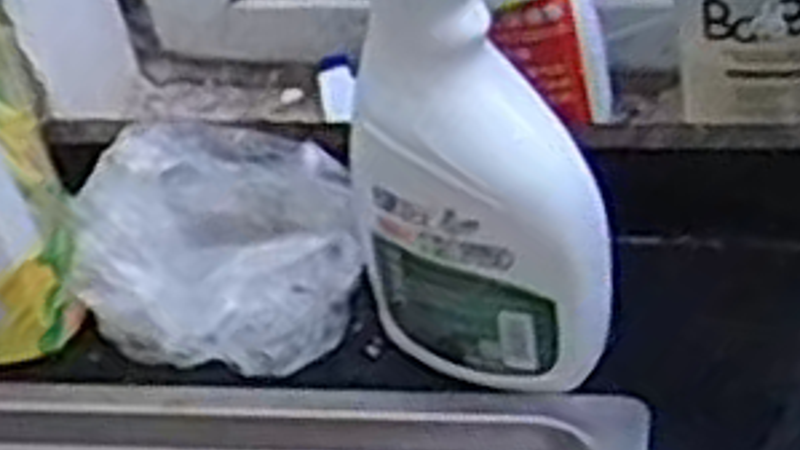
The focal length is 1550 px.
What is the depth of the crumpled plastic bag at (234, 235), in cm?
66.3
